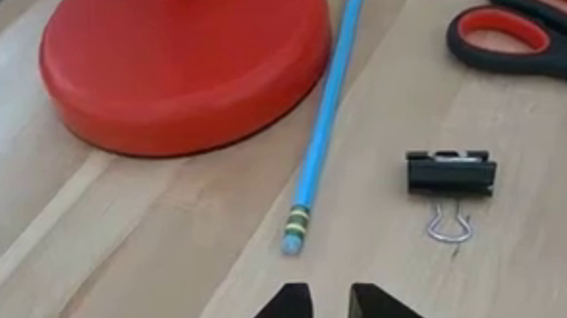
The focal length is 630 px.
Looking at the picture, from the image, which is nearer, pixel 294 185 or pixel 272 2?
pixel 294 185

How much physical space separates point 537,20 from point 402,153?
9.9 centimetres

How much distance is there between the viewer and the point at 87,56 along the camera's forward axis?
29.1cm

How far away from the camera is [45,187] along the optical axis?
10.78 inches

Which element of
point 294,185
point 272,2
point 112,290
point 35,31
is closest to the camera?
point 112,290

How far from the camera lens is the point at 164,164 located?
0.276m

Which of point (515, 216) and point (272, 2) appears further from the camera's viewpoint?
point (272, 2)

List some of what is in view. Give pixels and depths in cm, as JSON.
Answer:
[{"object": "black clip", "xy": [448, 174], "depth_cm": 24.5}, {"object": "blue pencil", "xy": [326, 112], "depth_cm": 28.2}]

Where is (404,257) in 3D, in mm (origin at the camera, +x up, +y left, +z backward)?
(-37, -45, -234)

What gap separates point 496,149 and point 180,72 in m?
0.139

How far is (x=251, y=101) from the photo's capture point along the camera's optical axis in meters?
0.274

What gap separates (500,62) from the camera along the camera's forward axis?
287 mm

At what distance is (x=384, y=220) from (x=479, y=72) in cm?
9.5

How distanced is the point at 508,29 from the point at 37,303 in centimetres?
24.3

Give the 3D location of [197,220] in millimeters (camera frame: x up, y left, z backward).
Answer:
(-25, 35, -254)

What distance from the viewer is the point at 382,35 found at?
1.048 ft

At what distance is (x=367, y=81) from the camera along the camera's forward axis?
0.299m

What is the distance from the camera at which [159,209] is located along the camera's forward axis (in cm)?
26.0
